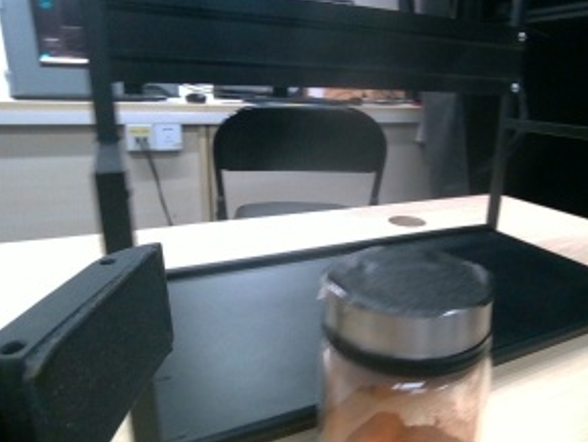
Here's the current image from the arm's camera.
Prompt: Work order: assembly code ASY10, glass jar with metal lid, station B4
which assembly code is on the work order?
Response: ASY10

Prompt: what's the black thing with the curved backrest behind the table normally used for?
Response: It's a chair, used for sitting on.

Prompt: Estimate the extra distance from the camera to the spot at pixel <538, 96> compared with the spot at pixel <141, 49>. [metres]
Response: 1.13 metres more distance.

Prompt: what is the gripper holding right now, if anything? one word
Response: Nothing

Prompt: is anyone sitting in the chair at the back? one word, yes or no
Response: No

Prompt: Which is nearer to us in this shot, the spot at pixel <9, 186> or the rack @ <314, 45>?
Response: The rack @ <314, 45> is the nearer one.

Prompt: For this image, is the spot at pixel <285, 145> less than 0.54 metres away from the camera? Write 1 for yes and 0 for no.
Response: 0

